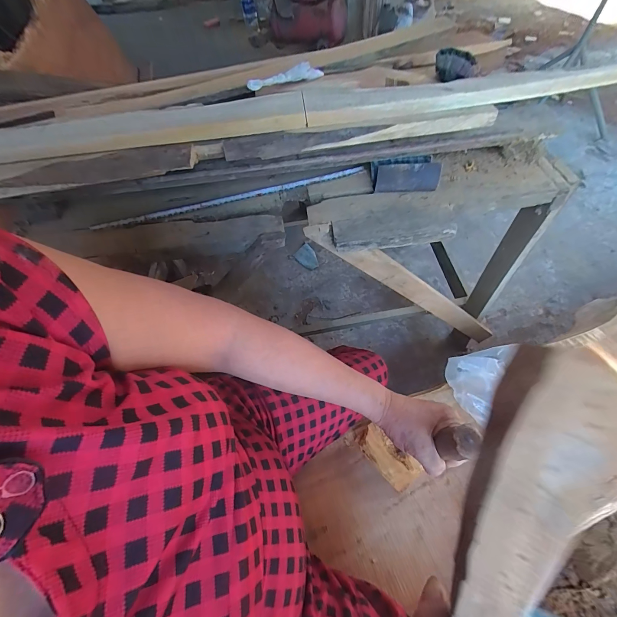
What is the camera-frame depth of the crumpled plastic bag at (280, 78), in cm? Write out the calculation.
Edges: (246, 85), (321, 70)
True size across the view ≈ 11.4 cm
Size in pixels = √((321 − 246)² + (85 − 70)²) = 76 px
Focal length ≈ 310 px
Depth = focal length × true size ÷ size in pixels = 310 × 11.4 ÷ 76 = 46.5 cm
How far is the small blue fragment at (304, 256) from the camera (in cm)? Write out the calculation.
Edges: (299, 247), (316, 268)
True size across the view ≈ 11.1 cm
Size in pixels = √((316 − 299)² + (268 − 247)²) = 27 px
Depth = focal length × true size ÷ size in pixels = 310 × 11.1 ÷ 27 = 127.4 cm
